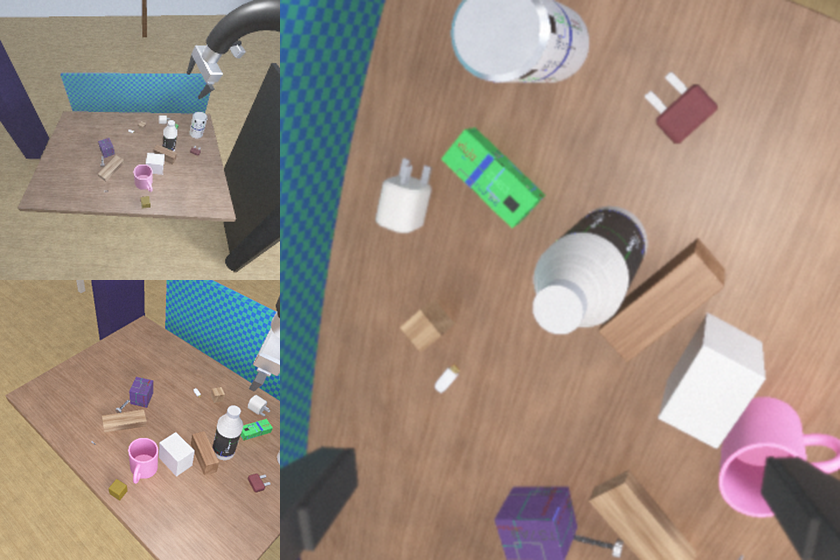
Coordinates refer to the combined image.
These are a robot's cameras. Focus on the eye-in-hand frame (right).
Quick check: how far is the mug at <766, 430> from the point at <639, 329>? -> 5.2 inches
Please estimate how far the point at <697, 519> lies from the block at <663, 299>. -> 10.0 inches
Which of the bottle at <587, 270> or the box at <713, 380> is the shorter distance from the camera? -> the bottle
The can at <518, 35> is how far from the camera? -> 14.2 inches
